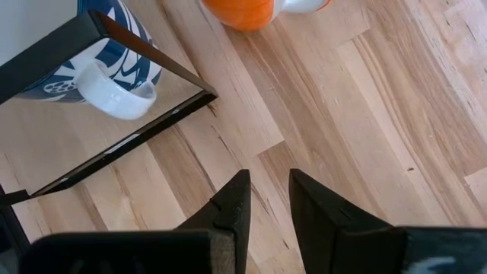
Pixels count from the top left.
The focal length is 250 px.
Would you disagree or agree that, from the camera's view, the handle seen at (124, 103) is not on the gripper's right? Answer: agree
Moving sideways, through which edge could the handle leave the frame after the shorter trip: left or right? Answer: left
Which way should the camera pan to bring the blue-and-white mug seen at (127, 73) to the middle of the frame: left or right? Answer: left
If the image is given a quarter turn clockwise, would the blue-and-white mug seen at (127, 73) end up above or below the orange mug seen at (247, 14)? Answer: above
